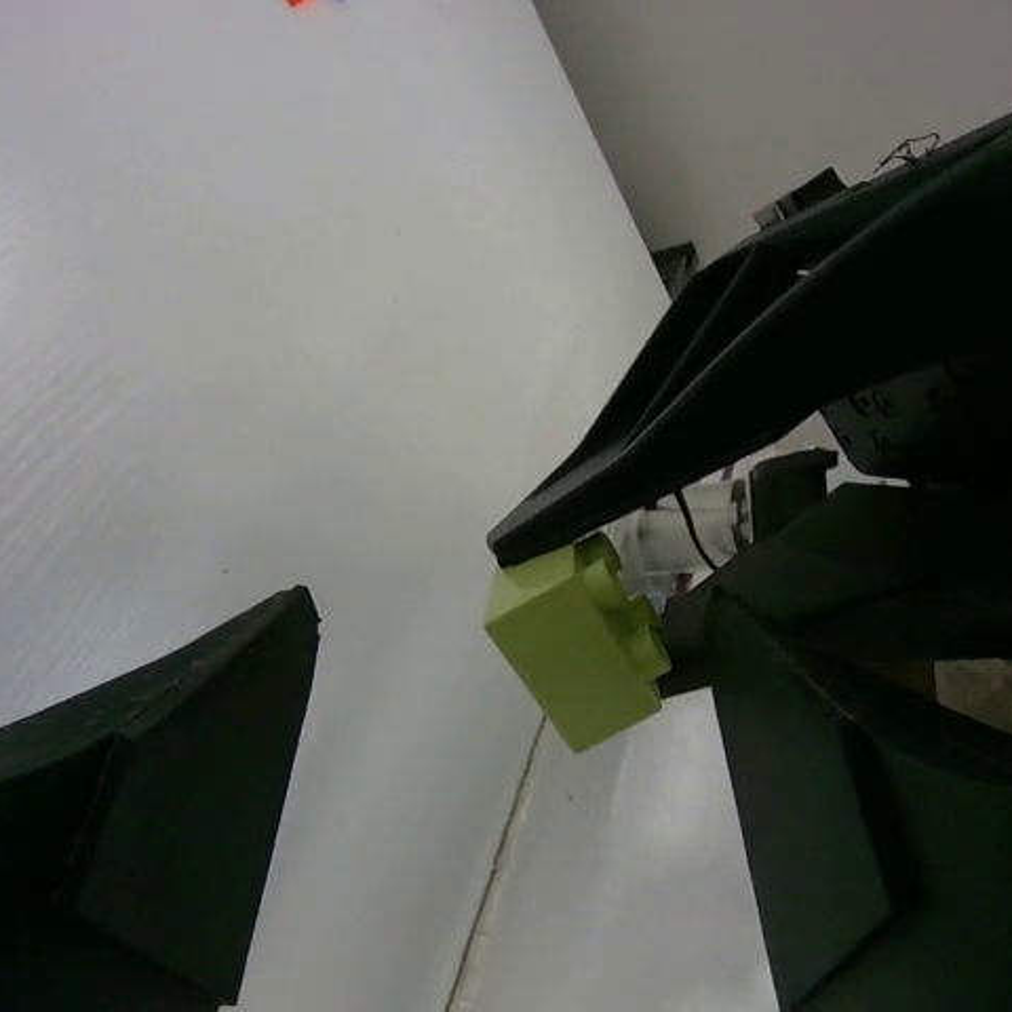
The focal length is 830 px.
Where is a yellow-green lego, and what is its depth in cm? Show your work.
Position in the image: (580, 641)
Edges: (531, 560), (635, 721)
Apparent size = sqrt((635 - 531)^2 + (721 - 560)^2) = 192 px
True size ≈ 3.5 cm
Depth = focal length * true size / apparent size = 830 * 3.5 / 192 = 15.1 cm
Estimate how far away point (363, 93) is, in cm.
43.4
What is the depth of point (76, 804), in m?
0.07
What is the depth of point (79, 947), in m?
0.07
